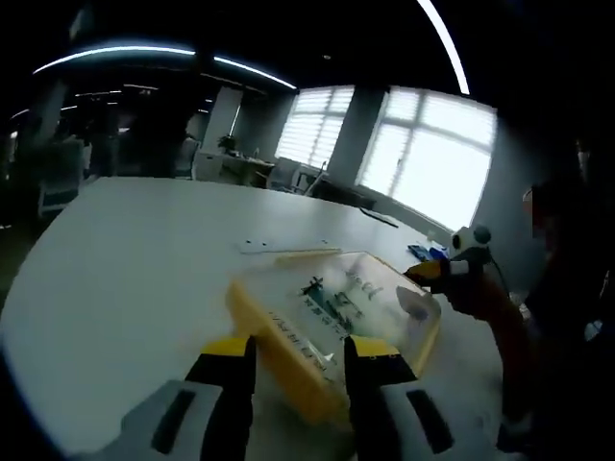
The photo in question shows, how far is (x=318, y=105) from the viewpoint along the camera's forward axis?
3393 mm

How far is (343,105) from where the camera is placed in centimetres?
296.0

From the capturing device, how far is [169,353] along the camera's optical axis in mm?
145

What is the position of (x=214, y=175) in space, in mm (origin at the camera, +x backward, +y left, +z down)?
(-3100, 1536, -1165)

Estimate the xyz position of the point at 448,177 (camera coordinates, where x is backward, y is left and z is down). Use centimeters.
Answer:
(-186.4, -168.6, -78.1)

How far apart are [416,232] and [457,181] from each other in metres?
1.033

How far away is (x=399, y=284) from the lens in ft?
0.750

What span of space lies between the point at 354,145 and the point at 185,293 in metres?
3.181

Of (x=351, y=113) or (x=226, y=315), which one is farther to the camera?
(x=351, y=113)

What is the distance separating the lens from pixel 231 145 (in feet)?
11.039

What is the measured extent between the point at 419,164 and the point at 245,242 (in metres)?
2.530

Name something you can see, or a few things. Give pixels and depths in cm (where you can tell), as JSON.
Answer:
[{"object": "table", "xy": [134, 259], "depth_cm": 23.1}, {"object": "yellow-edged clear case", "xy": [336, 331]}]

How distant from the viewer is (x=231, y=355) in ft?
0.266

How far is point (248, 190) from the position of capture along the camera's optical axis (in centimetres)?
88.6

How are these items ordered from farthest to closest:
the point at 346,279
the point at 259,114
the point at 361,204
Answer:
the point at 259,114 > the point at 361,204 > the point at 346,279

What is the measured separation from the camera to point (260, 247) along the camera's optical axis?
42.1cm

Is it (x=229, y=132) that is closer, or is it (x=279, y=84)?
(x=279, y=84)

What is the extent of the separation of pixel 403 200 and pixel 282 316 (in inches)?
103.16
